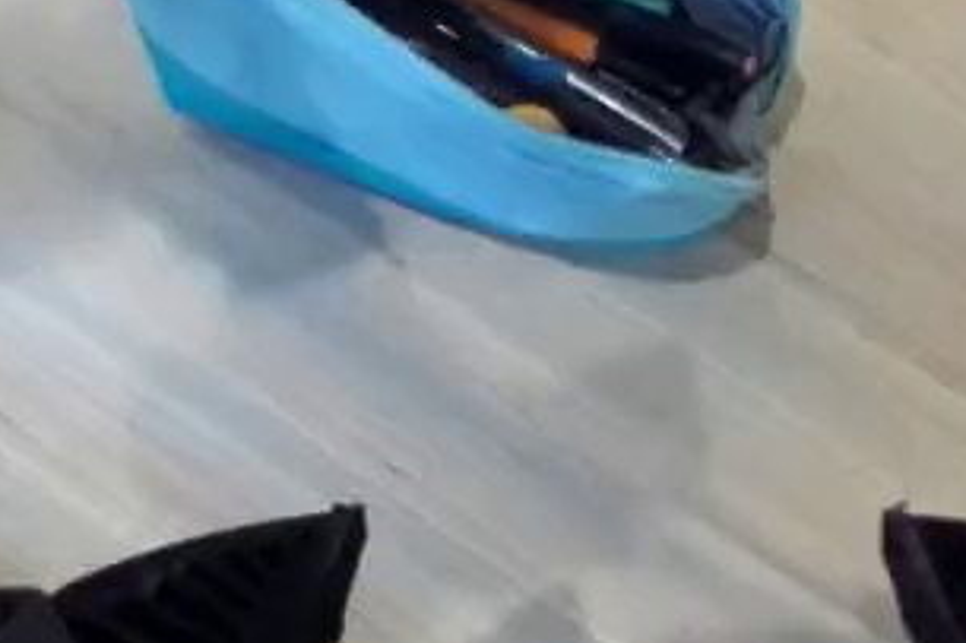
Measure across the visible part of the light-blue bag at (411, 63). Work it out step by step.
True span ≈ 22.0 cm
Edge pixels: (153, 63), (790, 63)
Span in pixels = 790 - 153 = 637 px
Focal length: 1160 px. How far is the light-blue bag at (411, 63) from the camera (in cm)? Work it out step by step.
Depth = focal length · true span / span in pixels = 1160 · 22.0 / 637 = 40.1 cm
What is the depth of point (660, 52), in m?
0.395
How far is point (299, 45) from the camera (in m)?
0.367
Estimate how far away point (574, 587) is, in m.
0.412
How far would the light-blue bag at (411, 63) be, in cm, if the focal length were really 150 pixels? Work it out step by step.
Depth = focal length · true span / span in pixels = 150 · 22.0 / 637 = 5.2 cm
